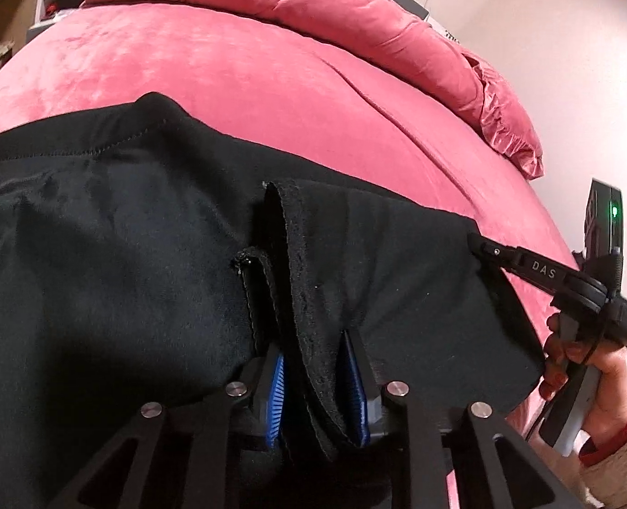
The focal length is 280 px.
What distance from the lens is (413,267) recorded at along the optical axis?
0.558 ft

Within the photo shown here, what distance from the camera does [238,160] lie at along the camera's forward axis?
136mm

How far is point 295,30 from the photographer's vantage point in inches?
18.29

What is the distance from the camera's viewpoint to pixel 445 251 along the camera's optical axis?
19.5cm

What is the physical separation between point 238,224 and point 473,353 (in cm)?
17.3

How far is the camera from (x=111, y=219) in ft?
0.328

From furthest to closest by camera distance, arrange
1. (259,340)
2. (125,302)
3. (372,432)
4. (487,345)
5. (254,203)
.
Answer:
(487,345)
(254,203)
(259,340)
(125,302)
(372,432)

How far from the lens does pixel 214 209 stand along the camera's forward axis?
12.6 cm

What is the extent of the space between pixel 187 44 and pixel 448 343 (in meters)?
0.401

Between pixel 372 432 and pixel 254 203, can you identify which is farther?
pixel 254 203

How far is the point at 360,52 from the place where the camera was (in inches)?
20.95

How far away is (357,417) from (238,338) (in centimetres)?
5.8

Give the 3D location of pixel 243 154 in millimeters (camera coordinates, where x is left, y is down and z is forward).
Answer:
(38, -54, 140)

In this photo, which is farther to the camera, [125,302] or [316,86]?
[316,86]

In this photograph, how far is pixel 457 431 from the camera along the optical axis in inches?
2.37

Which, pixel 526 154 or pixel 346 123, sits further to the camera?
pixel 526 154

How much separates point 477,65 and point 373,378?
1.056 m

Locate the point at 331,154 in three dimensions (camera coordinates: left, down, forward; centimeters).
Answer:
(-1.5, -8.5, 22.8)

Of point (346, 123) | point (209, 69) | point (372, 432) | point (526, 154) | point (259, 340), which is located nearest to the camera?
point (372, 432)

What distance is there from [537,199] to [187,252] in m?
1.280

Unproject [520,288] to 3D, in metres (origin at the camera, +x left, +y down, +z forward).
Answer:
(-0.279, 0.045, 0.300)

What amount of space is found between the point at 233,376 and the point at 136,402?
0.040m

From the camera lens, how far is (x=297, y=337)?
9.5cm
